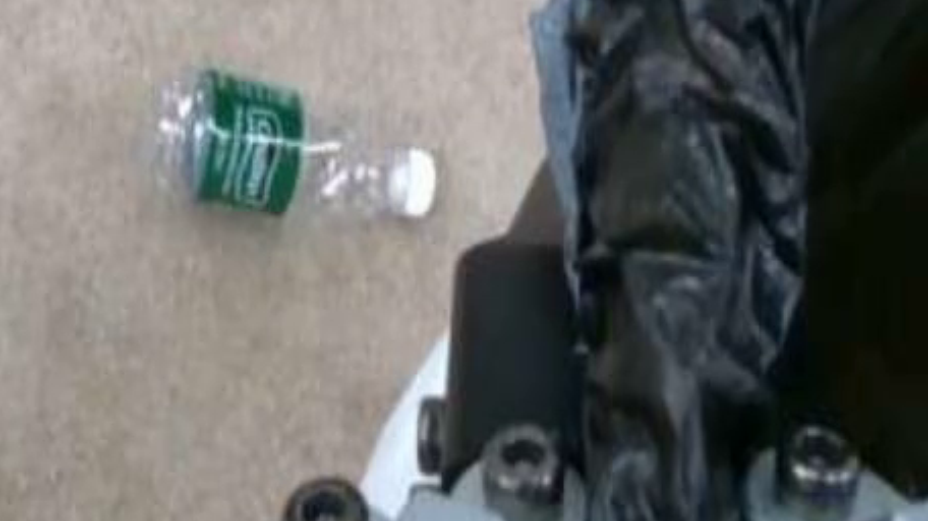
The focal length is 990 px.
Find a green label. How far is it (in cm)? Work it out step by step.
Location: (253, 153)
Edges: (207, 140), (303, 147)
Size in the image = sqrt((303 - 207)^2 + (147 - 140)^2) = 96 px
Real size ≈ 5.2 cm
Distance from the camera = focal length * real size / size in the image = 990 * 5.2 / 96 = 53.6 cm
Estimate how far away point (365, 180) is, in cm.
61.1
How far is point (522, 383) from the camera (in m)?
0.113
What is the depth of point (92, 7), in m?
0.617
